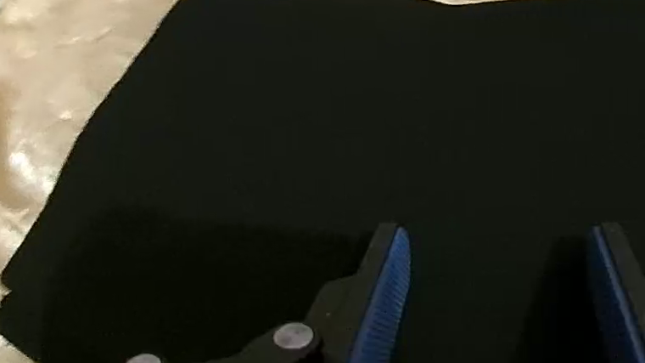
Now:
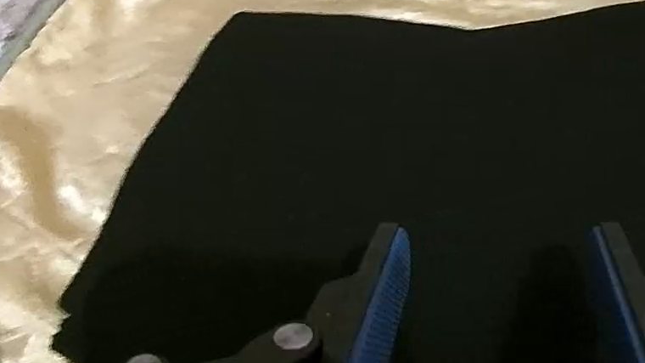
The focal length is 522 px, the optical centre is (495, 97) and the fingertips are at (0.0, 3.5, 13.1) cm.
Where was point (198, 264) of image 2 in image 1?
[142, 242]
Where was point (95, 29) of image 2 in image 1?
out of view
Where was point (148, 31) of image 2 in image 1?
out of view
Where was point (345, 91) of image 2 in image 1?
[310, 62]
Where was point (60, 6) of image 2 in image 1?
out of view
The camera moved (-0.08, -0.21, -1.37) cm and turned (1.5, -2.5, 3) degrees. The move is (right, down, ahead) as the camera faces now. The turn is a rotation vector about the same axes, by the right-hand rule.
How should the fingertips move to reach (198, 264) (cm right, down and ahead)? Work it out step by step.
In image 1: (142, 242)
Lens distortion: too large to triangulate
Depth ≈ 13.3 cm
Right of the camera ≈ -8.9 cm
Down from the camera ≈ 5.0 cm
From the fingertips = (right, down, depth) - fingertips = (-8.9, 5.0, 13.3) - (0.0, 3.5, 13.1) = (-8.9, 1.5, 0.2) cm
If I closed now, would that point be between the fingertips? no
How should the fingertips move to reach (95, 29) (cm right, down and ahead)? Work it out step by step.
In image 1: out of view, so can't triangulate
Depth ≈ 21.7 cm
Right of the camera ≈ -21.3 cm
Down from the camera ≈ -3.6 cm
From the fingertips = (right, down, depth) - fingertips = (-21.3, -3.6, 21.7) - (0.0, 3.5, 13.1) = (-21.3, -7.1, 8.6) cm
If I closed now, would that point be between the fingertips? no
